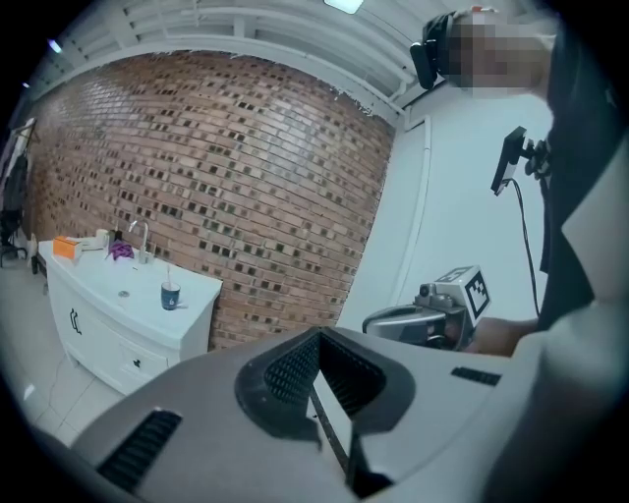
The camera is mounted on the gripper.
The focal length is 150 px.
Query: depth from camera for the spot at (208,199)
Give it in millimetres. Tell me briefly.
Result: The range from the camera to the spot at (208,199) is 706 millimetres.
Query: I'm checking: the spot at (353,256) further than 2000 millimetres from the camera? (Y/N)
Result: N
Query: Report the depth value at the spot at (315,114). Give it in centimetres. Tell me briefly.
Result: Relative to the camera, the spot at (315,114) sits at a depth of 82.4 centimetres.
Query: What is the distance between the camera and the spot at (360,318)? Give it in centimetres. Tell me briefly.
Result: The spot at (360,318) has a depth from the camera of 90.1 centimetres.
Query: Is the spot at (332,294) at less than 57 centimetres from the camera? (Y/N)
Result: N
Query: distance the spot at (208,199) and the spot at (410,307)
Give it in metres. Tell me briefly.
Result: Measured in 3D, the distance from the spot at (208,199) to the spot at (410,307) is 0.991 metres.
